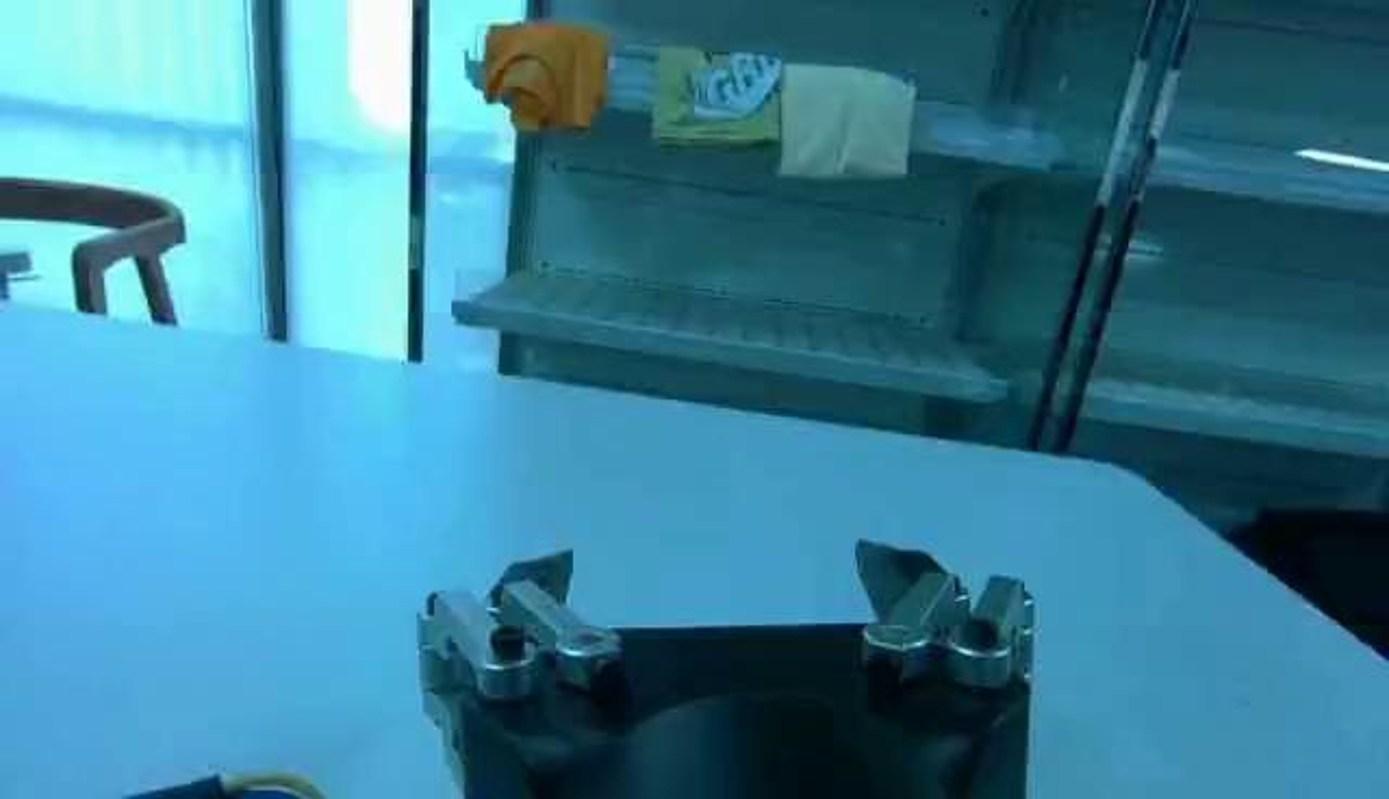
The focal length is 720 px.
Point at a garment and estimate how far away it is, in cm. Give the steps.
Location: (548, 59)
Edge pixels: (487, 77), (606, 77)
Size in pixels = 606 - 487 = 119 px
Actual size: about 18.0 cm
Depth = focal length * actual size / size in pixels = 720 * 18.0 / 119 = 108.9 cm
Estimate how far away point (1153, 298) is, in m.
1.446
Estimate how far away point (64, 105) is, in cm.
176.9
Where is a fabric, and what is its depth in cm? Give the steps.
Location: (847, 107)
Edge pixels: (781, 120), (909, 124)
Size in pixels = sqrt((909 - 781)^2 + (124 - 120)^2) = 128 px
Actual size: about 18.9 cm
Depth = focal length * actual size / size in pixels = 720 * 18.9 / 128 = 106.3 cm
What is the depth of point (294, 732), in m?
0.235
